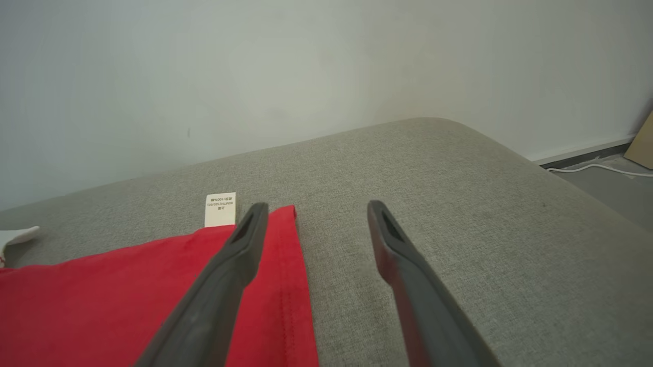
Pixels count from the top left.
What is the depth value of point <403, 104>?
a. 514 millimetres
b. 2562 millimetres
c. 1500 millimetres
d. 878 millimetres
a.
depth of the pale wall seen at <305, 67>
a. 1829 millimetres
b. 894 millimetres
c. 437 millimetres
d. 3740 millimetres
c.
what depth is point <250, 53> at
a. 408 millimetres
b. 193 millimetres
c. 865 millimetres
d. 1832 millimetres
a.
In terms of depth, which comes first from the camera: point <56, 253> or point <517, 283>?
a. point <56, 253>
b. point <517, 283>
b.
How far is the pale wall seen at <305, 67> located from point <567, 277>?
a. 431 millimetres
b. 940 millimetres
a.
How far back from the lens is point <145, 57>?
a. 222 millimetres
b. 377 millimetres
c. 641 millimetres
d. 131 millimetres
b.
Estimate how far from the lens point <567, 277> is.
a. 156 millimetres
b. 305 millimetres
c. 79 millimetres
a.
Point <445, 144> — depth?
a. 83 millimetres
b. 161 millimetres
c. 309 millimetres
c.
